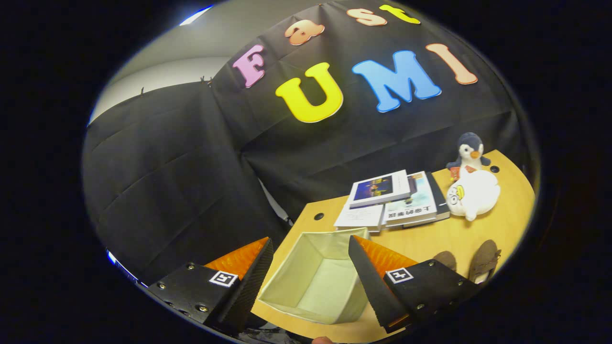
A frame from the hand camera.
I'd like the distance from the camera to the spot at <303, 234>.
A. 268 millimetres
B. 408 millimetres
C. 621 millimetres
B.
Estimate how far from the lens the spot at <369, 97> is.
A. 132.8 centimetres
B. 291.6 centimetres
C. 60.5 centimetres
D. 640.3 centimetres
C.
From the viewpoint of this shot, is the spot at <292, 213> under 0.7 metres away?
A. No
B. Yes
A.
